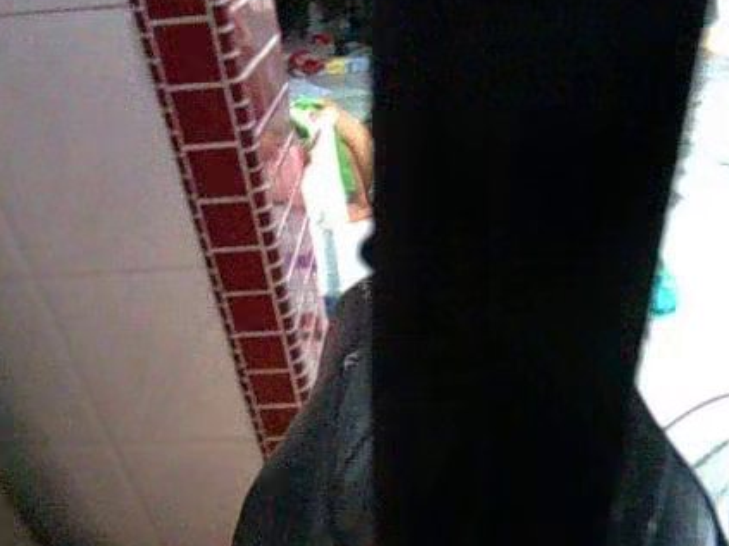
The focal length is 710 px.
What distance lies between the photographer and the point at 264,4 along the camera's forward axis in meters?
0.671

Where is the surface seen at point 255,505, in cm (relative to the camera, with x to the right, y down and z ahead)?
(-1.1, 2.3, 6.9)

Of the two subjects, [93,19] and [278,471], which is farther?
[93,19]

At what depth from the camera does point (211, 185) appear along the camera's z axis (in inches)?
24.83

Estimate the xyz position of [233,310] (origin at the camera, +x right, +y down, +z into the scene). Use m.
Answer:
(-0.129, 0.038, 0.704)

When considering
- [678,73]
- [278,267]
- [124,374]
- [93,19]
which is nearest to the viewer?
[678,73]

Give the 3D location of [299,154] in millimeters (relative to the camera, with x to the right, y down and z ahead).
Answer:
(-72, -133, 795)

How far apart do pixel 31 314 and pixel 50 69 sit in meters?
0.272

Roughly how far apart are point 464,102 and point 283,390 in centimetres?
71.9

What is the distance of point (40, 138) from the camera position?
0.632 meters

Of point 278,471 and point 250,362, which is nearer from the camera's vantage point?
point 278,471

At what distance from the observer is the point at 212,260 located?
2.215ft

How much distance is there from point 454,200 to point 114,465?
89.4 cm

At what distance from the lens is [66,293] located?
0.723 meters

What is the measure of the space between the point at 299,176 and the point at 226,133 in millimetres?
192

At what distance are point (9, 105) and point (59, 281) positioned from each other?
0.179 m

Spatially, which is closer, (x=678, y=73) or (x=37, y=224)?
(x=678, y=73)

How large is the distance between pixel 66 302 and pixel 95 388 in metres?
0.117

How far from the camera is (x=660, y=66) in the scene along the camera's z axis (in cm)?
5.0

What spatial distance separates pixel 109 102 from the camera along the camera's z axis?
604 mm

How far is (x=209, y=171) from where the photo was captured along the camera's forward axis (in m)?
0.623

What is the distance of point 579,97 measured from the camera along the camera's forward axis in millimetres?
50

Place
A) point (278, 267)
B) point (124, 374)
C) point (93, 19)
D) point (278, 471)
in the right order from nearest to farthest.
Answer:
point (278, 471), point (93, 19), point (278, 267), point (124, 374)
